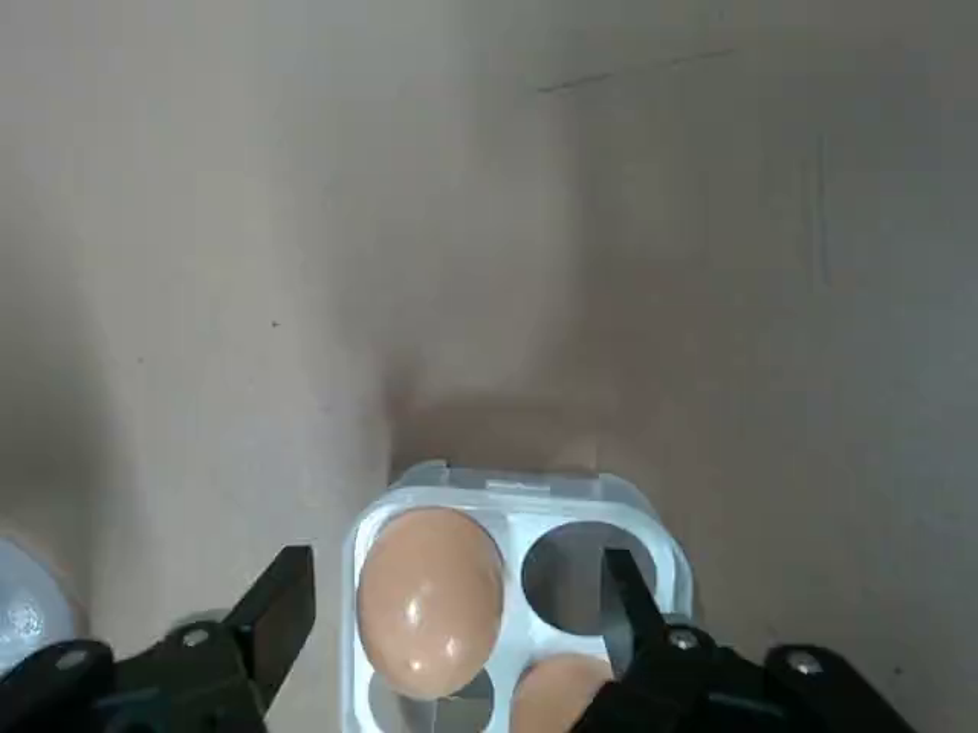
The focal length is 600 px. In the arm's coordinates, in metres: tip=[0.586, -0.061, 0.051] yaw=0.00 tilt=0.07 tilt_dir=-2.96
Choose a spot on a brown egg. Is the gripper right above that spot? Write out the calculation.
Brown egg: at (430, 591)
Spot straight below the gripper: (461, 561)
Offset right in the image ≈ -0.008 m
Offset up in the image ≈ -0.006 m
Image right, in the arm's axes = (cos(yaw), sin(yaw)) = (cos(0.00), sin(0.00)) = (1.000, 0.000)
Image up, in the arm's axes = (-sin(yaw), cos(yaw)) = (0.000, 1.000)
Move = offset right × image right + offset up × image up = -0.008 × (1.000, 0.000) + (-0.006) × (0.000, 1.000) = (-0.008, -0.006) m
Target = tip + move = (0.586, -0.061) + (-0.008, -0.006) = (0.578, -0.067) m
Distance to move = √((-0.008)² + (-0.006)²) = 0.010 m
Lined up (within 0.02 m)? 0.010 < 0.02, so yes
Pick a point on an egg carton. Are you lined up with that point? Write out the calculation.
Egg carton: at (527, 510)
Spot straight below the gripper: (461, 561)
Offset right in the image ≈ 0.017 m
Offset up in the image ≈ 0.009 m
Image right, in the arm's axes = (cos(yaw), sin(yaw)) = (cos(0.00), sin(0.00)) = (1.000, 0.000)
Image up, in the arm's axes = (-sin(yaw), cos(yaw)) = (0.000, 1.000)
Move = offset right × image right + offset up × image up = 0.017 × (1.000, 0.000) + 0.009 × (0.000, 1.000) = (0.017, 0.009) m
Target = tip + move = (0.586, -0.061) + (0.017, 0.009) = (0.603, -0.052) m
Distance to move = √(0.017² + 0.009²) = 0.019 m
Lined up (within 0.02 m)? 0.019 < 0.02, so yes
